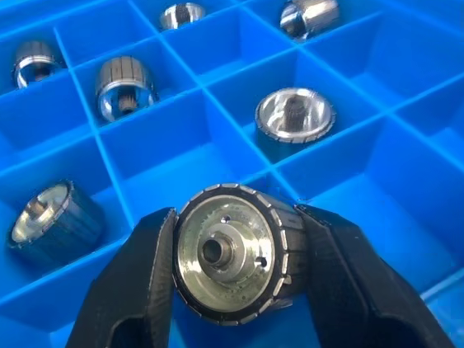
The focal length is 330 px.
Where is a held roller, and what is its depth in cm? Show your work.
Pixel: (235, 255)
Edges: (239, 185), (239, 323)
Apparent size = 323 - 185 = 138 px
True size ≈ 3.9 cm
Distance from the camera = focal length · true size / apparent size = 330 · 3.9 / 138 = 9.3 cm
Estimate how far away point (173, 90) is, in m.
0.19
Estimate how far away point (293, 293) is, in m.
0.09
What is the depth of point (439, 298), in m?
0.10
